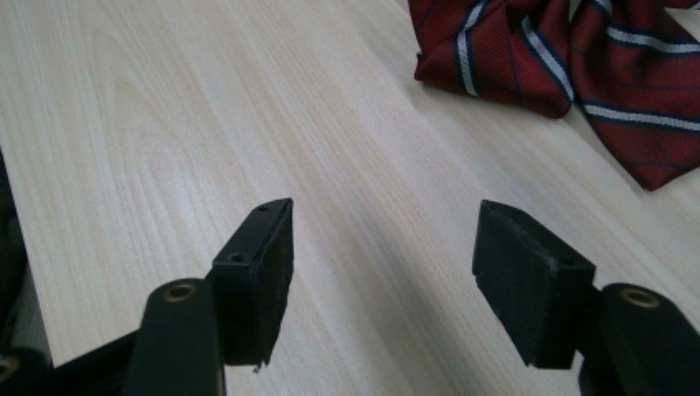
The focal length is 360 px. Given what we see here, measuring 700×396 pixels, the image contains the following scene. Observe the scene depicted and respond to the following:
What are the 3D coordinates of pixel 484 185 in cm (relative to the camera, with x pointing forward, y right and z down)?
(15.2, 5.7, -0.5)

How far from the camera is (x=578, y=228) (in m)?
0.142

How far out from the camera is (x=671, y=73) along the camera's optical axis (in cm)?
15.2

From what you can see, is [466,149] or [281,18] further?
[281,18]

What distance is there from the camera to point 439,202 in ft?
0.499

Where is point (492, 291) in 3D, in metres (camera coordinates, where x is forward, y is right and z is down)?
(0.090, 0.036, 0.024)

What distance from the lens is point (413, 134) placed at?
0.163 m

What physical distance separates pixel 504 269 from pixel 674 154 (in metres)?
0.111

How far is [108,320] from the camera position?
152mm

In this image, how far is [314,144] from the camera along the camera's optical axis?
0.167 m

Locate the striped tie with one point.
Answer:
[562, 56]

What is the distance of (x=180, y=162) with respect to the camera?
0.171 m

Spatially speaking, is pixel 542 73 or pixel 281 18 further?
pixel 281 18

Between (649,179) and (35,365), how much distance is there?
0.620ft

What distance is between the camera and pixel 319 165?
163 mm

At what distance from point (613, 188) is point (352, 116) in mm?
114

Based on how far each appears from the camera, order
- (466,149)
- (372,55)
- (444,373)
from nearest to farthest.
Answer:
(444,373), (466,149), (372,55)
